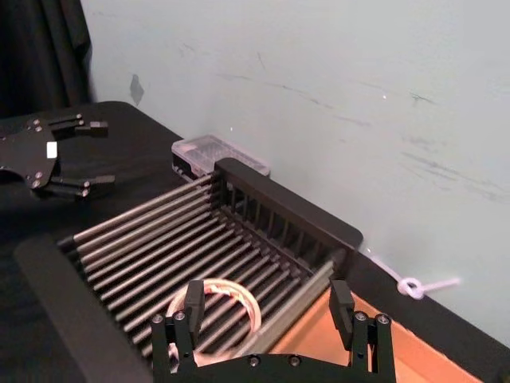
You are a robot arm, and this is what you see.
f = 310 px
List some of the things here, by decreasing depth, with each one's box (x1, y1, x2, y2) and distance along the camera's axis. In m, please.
clear plastic case: [171, 135, 270, 177]; 0.516 m
white zip tie: [369, 255, 461, 300]; 0.382 m
black metal roller rack: [15, 159, 363, 381]; 0.339 m
copper wire ring: [167, 278, 261, 366]; 0.334 m
orange box: [272, 290, 481, 383]; 0.324 m

